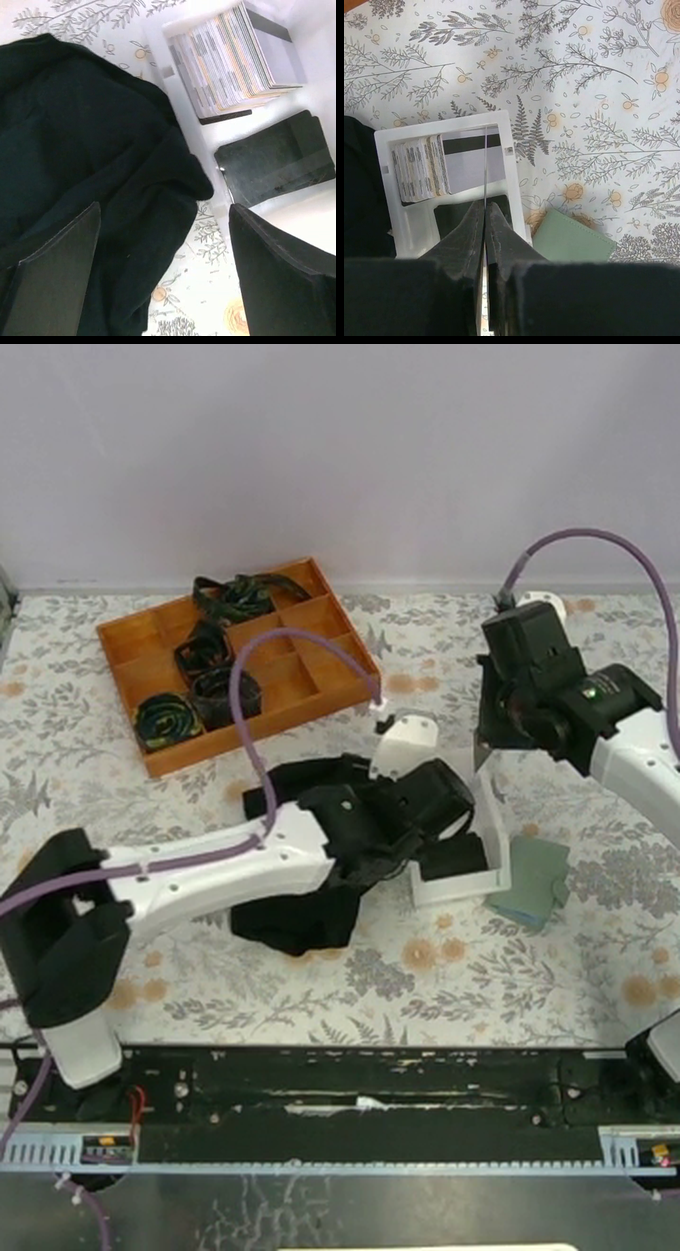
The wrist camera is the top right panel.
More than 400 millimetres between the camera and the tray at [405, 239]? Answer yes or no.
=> no
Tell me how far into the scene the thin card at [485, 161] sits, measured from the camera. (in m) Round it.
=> 0.26 metres
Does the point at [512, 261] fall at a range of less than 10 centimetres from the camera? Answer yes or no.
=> yes
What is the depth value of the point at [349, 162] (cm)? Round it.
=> 27 centimetres
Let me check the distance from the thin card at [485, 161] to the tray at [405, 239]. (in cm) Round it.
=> 10 centimetres
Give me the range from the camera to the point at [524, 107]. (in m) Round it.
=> 0.33 metres
